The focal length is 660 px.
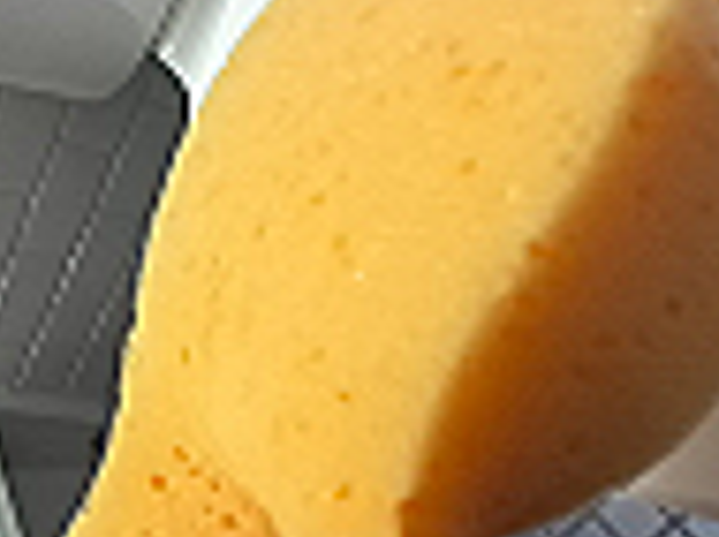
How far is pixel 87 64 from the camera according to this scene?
0.532 meters

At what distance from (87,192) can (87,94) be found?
0.815 ft

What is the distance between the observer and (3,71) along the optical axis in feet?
1.653

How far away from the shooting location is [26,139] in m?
0.703

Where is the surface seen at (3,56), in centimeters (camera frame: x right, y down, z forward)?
(-28.5, -17.2, 49.3)

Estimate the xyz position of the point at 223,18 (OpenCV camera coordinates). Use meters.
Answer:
(-0.104, -0.191, 0.496)

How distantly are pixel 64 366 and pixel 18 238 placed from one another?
9.54 inches

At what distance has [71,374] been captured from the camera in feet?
3.072

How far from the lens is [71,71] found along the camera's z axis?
0.531m

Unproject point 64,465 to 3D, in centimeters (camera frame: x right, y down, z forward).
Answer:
(-47.2, 31.8, 99.4)

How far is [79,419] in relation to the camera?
96.0 cm

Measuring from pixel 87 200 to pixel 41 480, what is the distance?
1.566 feet

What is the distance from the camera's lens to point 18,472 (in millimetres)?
939

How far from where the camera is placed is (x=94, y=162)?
2.522ft

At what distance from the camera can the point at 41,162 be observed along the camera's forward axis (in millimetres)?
728
